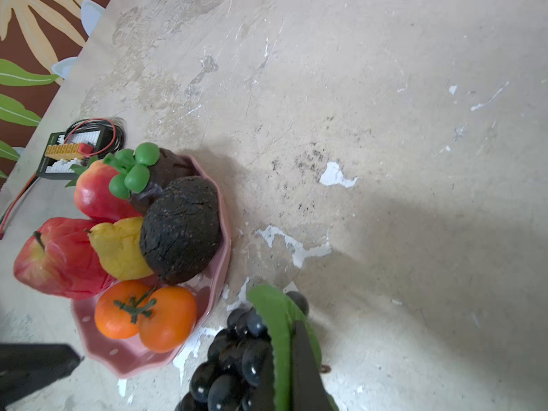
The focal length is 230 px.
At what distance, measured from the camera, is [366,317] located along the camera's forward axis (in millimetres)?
160

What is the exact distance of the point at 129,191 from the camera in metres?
0.200

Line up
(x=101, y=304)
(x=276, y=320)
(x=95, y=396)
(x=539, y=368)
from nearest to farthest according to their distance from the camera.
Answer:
1. (x=276, y=320)
2. (x=539, y=368)
3. (x=101, y=304)
4. (x=95, y=396)

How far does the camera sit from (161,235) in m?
0.168

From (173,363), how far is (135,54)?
1.365ft

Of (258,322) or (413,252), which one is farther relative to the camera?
(413,252)

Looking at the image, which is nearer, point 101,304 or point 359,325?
point 359,325

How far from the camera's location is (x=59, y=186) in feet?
1.209

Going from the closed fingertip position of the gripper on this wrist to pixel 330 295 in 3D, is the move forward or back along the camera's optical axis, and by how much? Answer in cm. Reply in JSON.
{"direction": "forward", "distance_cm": 7.9}

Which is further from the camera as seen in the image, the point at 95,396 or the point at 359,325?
the point at 95,396

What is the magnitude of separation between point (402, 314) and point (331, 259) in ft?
0.192

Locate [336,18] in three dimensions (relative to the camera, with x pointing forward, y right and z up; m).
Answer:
(0.238, 0.066, 0.183)

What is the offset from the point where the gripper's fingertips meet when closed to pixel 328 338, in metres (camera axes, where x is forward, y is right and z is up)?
(0.072, 0.034, -0.040)

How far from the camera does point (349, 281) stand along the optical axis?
170 mm

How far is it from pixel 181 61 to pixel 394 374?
0.398 m

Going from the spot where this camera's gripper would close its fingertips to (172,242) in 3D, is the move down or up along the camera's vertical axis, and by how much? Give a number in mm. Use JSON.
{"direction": "up", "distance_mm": 26}

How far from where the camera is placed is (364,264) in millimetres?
169

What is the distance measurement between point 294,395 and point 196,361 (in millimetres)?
180

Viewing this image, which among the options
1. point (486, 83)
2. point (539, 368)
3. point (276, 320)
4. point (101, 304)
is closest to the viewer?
point (276, 320)

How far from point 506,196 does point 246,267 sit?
198 millimetres

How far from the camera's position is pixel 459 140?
0.164m

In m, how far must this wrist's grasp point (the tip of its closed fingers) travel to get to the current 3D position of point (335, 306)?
0.088

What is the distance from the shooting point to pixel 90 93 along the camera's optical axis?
0.407 meters

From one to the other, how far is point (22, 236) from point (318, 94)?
0.476 metres

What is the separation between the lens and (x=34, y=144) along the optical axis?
43.9 cm

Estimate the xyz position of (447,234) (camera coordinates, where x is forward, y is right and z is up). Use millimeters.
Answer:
(153, 120, -18)

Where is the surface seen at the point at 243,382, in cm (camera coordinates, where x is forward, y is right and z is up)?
(12.4, -1.6, -8.8)
